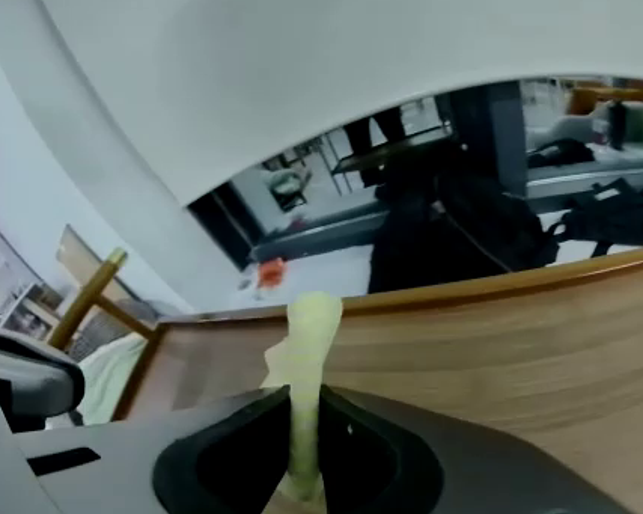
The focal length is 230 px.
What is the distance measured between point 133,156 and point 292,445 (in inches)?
32.25

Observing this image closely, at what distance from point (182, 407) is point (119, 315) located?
0.643ft

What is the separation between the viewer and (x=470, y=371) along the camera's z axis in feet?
0.382

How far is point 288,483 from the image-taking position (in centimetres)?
8.2

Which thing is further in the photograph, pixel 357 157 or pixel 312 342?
pixel 357 157

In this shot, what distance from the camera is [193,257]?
698 millimetres

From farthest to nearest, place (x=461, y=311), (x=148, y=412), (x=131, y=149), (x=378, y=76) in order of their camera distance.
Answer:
(x=131, y=149)
(x=378, y=76)
(x=148, y=412)
(x=461, y=311)

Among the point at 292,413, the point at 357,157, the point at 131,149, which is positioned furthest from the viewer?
the point at 357,157

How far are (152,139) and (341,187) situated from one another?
3.281 feet

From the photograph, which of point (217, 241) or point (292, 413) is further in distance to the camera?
point (217, 241)

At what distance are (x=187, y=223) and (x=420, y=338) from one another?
774 mm

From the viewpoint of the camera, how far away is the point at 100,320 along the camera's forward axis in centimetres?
64.1

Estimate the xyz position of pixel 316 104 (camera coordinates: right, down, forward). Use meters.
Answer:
(-0.005, -0.297, 0.406)

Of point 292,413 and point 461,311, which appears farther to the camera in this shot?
point 461,311

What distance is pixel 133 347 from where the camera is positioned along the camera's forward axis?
0.583 meters

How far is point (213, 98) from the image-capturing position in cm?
42.5

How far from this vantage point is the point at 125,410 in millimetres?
212

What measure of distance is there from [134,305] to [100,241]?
0.839 ft

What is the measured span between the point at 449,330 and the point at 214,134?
0.594 meters

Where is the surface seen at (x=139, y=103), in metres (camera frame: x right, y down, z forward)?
(-0.467, -0.420, 0.439)

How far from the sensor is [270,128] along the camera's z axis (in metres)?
0.455

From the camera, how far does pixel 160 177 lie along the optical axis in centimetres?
59.5

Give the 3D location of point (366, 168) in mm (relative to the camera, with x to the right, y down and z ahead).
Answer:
(248, -485, 1208)
